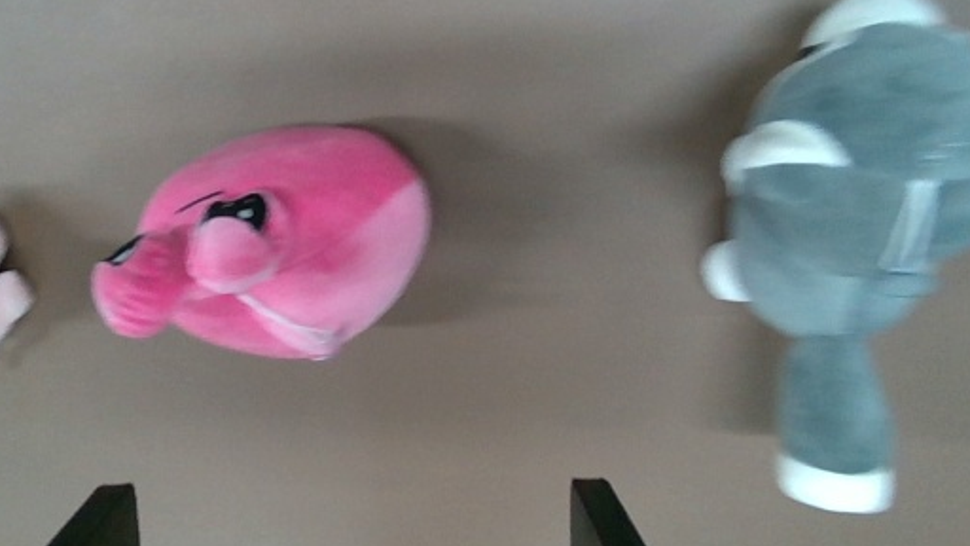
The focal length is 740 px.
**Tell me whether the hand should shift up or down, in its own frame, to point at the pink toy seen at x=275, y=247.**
Up.

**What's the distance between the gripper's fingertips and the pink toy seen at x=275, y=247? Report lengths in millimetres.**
Approximately 215 millimeters.

